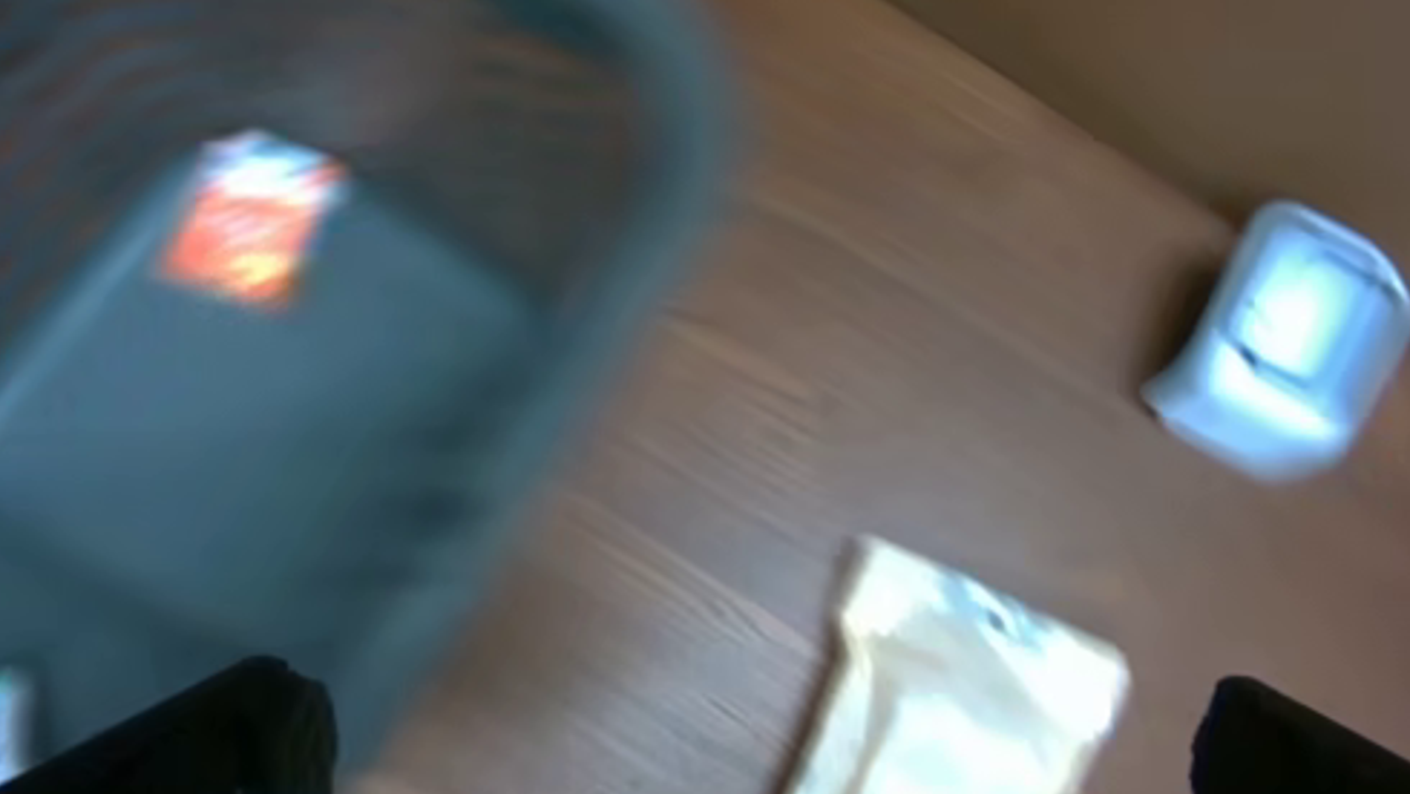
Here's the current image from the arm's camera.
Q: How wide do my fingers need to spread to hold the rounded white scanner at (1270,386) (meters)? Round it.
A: I'd say 0.11 m.
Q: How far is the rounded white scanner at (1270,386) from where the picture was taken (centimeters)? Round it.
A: Around 53 cm.
